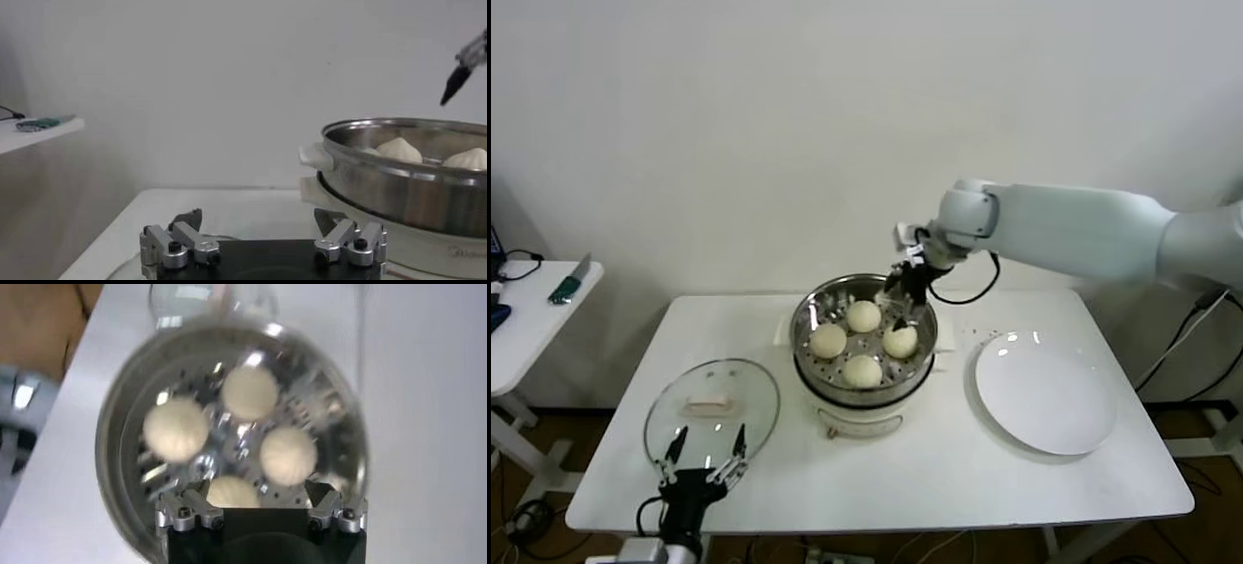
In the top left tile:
I want to know how far the spot at (272, 45) is from the steamer at (412, 193).
A: 864 mm B: 486 mm
B

Which is at less depth: the steamer at (412, 193) or the spot at (369, 25)?
A: the steamer at (412, 193) B: the spot at (369, 25)
A

Find the depth of the spot at (354, 128).
A: 501 mm B: 112 mm C: 237 mm
A

How far does the spot at (252, 158) sit from the spot at (246, 13)?
A: 1338 mm B: 355 mm C: 2595 mm D: 690 mm
B

Roughly how far is the spot at (354, 128) from the spot at (369, 25) in the actual scene?
A: 540 mm B: 298 mm C: 977 mm D: 1769 mm
B

dist the spot at (316, 151) to the spot at (276, 100)?
A: 149 mm B: 318 mm
B

whats closer to the camera the spot at (246, 13) or the spot at (316, 151)
A: the spot at (246, 13) B: the spot at (316, 151)
B

